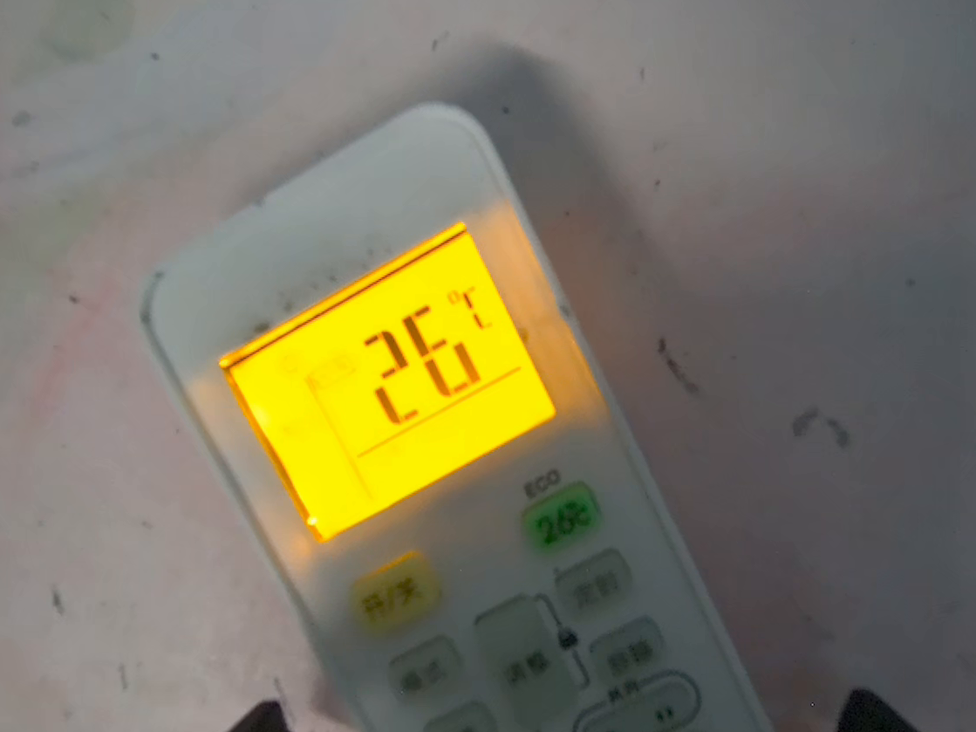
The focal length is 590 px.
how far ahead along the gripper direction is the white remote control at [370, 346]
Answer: approx. 1.3 centimeters
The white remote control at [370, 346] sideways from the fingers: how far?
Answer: left: 2.4 centimeters
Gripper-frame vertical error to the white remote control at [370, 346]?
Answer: up: 5.6 centimeters
